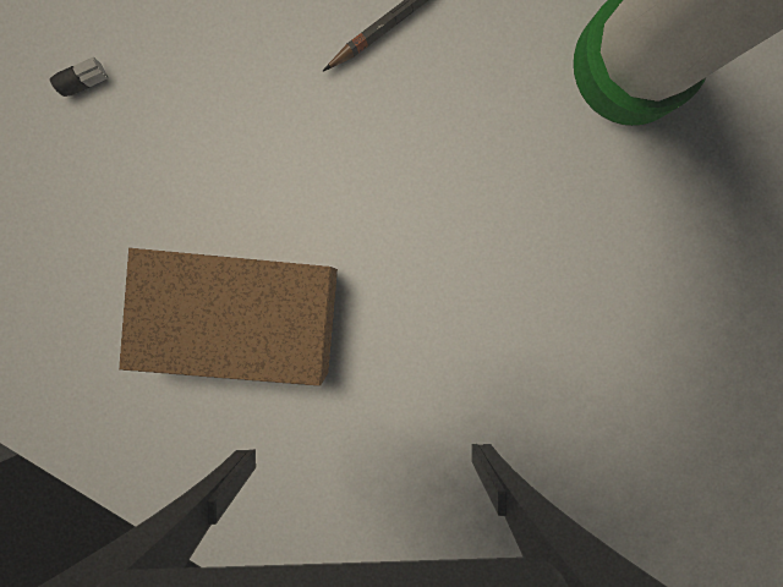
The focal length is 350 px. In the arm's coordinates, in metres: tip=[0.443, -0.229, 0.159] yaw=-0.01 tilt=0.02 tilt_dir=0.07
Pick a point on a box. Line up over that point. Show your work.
Box: pixel (226, 317)
Spot straight below the gripper: (371, 374)
Error right in the image ≈ -0.088 m
Error up in the image ≈ 0.046 m
Image right, in the arm's axes = (cos(yaw), sin(yaw)) = (cos(-0.01), sin(-0.01)) = (1.000, -0.010)
Image up, in the arm's axes = (-sin(yaw), cos(yaw)) = (0.010, 1.000)
Move = error right * image right + error up * image up = -0.088 * (1.000, -0.010) + 0.046 * (0.010, 1.000) = (-0.088, 0.047) m
Goal = tip + move = (0.443, -0.229) + (-0.088, 0.047) = (0.355, -0.182) m
Distance to move = sqrt((-0.088)^2 + 0.047^2) = 0.100 m
Lined up to begin with (within 0.02 m)? 0.100 >= 0.02, so no
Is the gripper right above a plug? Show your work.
Plug: pixel (78, 77)
Spot straight below the gripper: (371, 374)
Error right in the image ≈ -0.194 m
Error up in the image ≈ 0.209 m
Image right, in the arm's axes = (cos(yaw), sin(yaw)) = (cos(-0.01), sin(-0.01)) = (1.000, -0.010)
Image up, in the arm's axes = (-sin(yaw), cos(yaw)) = (0.010, 1.000)
Move = error right * image right + error up * image up = -0.194 * (1.000, -0.010) + 0.209 * (0.010, 1.000) = (-0.192, 0.211) m
Goal = tip + move = (0.443, -0.229) + (-0.192, 0.211) = (0.251, -0.018) m
Distance to move = sqrt((-0.192)^2 + 0.211^2) = 0.285 m
Lined up (within 0.02 m)? 0.285 >= 0.02, so no
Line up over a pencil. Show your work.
Pencil: pixel (374, 31)
Spot straight below the gripper: (371, 374)
Error right in the image ≈ 0.007 m
Error up in the image ≈ 0.242 m
Image right, in the arm's axes = (cos(yaw), sin(yaw)) = (cos(-0.01), sin(-0.01)) = (1.000, -0.010)
Image up, in the arm's axes = (-sin(yaw), cos(yaw)) = (0.010, 1.000)
Move = error right * image right + error up * image up = 0.007 * (1.000, -0.010) + 0.242 * (0.010, 1.000) = (0.009, 0.242) m
Goal = tip + move = (0.443, -0.229) + (0.009, 0.242) = (0.452, 0.013) m
Distance to move = sqrt(0.009^2 + 0.242^2) = 0.242 m
Lined up to begin with (within 0.02 m)? 0.242 >= 0.02, so no
